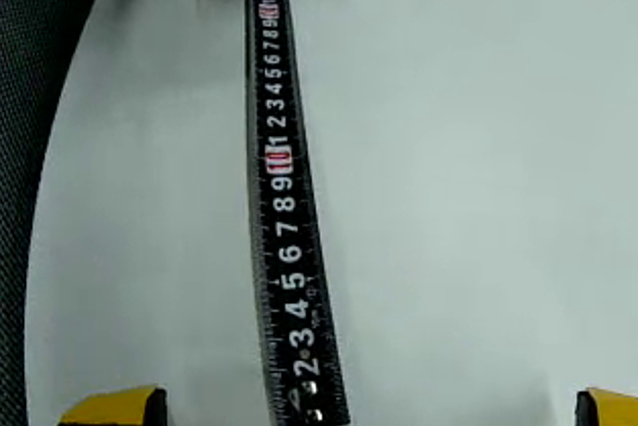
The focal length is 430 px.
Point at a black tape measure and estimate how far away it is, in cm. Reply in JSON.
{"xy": [300, 357], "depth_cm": 13.2}
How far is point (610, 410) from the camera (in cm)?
8.9
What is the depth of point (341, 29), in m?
0.219
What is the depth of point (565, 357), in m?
0.141
